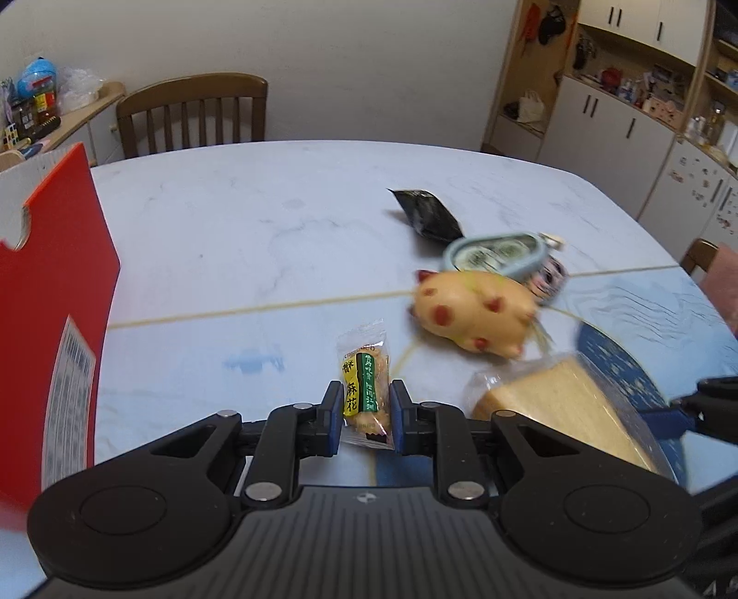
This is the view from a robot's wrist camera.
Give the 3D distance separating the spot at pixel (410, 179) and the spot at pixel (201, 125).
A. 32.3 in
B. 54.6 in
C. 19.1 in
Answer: A. 32.3 in
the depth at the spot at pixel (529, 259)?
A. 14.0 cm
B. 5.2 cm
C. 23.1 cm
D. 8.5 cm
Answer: C. 23.1 cm
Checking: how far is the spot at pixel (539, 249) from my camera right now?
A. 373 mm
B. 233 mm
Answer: B. 233 mm
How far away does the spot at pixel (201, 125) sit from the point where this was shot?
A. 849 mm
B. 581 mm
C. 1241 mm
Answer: A. 849 mm
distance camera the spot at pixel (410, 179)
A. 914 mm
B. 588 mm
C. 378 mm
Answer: C. 378 mm
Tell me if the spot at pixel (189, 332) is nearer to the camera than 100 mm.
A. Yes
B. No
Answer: B. No
